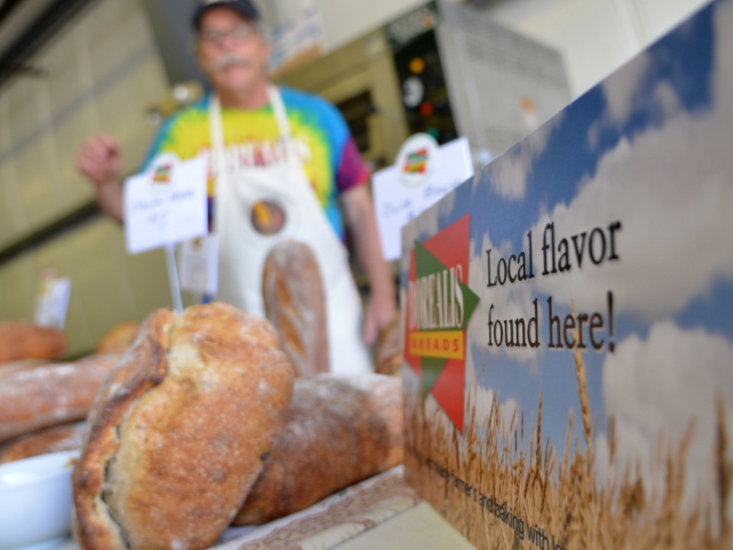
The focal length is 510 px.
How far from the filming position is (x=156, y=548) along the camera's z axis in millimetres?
576

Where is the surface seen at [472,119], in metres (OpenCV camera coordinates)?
(0.38, -0.57, 1.87)

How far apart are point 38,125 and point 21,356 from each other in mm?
4356

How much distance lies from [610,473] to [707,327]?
4.8 inches

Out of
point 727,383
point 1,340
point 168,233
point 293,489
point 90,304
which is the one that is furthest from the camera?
point 90,304

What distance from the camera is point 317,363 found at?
107cm

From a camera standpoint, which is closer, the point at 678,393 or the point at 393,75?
the point at 678,393

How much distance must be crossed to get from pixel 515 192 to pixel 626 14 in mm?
2143

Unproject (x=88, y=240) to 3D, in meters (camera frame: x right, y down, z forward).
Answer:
(-2.69, -0.33, 4.75)

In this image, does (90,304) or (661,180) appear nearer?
(661,180)

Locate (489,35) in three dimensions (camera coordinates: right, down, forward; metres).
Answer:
(0.49, -0.97, 2.07)

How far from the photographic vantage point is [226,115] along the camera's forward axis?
2033 mm

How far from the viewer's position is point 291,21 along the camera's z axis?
301cm

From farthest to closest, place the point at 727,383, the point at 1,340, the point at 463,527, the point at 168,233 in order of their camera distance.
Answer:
the point at 1,340
the point at 168,233
the point at 463,527
the point at 727,383

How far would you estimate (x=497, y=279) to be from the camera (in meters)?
0.44

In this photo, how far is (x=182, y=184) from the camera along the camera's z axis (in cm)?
115

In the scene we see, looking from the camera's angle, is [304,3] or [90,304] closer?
[304,3]

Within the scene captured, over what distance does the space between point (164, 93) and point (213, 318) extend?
363 cm

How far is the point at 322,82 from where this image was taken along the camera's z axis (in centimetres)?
234

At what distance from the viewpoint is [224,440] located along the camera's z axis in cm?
59

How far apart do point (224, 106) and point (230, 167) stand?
27 cm

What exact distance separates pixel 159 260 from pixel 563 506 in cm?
406

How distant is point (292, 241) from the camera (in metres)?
1.17
